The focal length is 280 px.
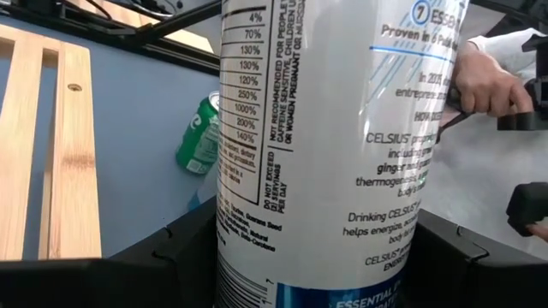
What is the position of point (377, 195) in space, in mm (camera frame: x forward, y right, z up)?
(59, 22, -8)

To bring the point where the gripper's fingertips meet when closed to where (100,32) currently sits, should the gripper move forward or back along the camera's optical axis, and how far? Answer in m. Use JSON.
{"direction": "forward", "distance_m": 0.394}

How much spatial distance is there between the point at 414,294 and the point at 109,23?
2.088 feet

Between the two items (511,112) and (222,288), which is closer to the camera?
(222,288)

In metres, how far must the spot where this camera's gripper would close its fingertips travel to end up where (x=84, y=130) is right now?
0.160

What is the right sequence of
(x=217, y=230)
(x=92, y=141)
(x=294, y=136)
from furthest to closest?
(x=92, y=141) → (x=217, y=230) → (x=294, y=136)

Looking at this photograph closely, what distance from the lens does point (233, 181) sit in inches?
2.64

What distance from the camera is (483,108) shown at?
400 millimetres

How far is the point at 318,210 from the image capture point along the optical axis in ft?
0.191

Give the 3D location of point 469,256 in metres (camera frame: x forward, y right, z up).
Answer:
(0.059, 0.042, -0.022)

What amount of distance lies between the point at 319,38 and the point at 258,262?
0.050 m

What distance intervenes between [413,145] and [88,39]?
622 mm

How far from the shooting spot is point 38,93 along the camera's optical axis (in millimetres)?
177

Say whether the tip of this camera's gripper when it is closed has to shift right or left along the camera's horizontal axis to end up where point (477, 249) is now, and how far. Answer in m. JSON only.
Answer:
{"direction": "right", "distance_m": 0.035}

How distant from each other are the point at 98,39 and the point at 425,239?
0.627 metres

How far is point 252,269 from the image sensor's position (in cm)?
6.6

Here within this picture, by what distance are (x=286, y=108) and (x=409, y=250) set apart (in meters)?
0.057

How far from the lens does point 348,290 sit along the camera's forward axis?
0.208 ft

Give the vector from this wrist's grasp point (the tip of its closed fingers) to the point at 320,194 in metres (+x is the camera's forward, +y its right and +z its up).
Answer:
(-0.052, -0.001, 0.011)

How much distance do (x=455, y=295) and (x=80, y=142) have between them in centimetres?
20.5

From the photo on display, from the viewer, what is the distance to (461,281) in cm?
6.1

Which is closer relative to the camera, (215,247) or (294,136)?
(294,136)

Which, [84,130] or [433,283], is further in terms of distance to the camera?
[84,130]

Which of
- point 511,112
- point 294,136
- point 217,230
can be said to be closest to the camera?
point 294,136

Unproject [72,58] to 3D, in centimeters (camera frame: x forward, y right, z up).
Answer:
(21.3, -15.9, 7.6)

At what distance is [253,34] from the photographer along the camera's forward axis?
0.059 metres

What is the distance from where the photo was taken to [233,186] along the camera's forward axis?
0.220 ft
